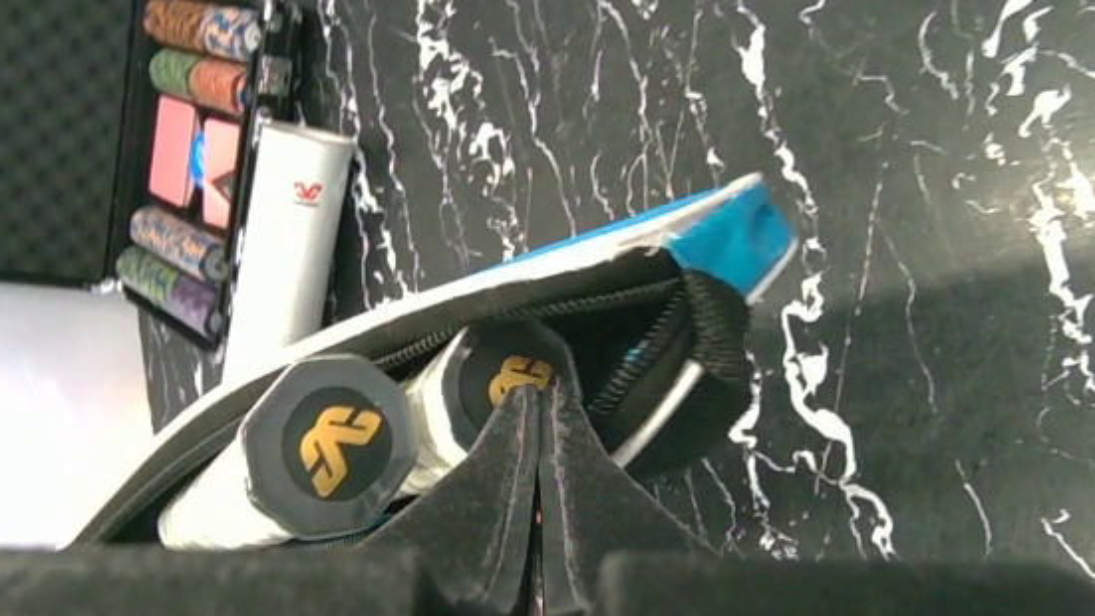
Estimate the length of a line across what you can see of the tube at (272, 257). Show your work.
Real size ≈ 6.8 cm
Endpoints: (238, 251), (329, 268)
Apparent size = √((329 − 238)² + (268 − 251)²) = 93 px
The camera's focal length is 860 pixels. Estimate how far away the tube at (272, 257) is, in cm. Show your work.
Depth = focal length × real size ÷ apparent size = 860 × 6.8 ÷ 93 = 62.9 cm
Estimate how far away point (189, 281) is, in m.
0.74
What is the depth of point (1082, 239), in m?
0.34
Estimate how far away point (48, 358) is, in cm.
87.2
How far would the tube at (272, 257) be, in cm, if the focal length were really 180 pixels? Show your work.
Depth = focal length × real size ÷ apparent size = 180 × 6.8 ÷ 93 = 13.2 cm
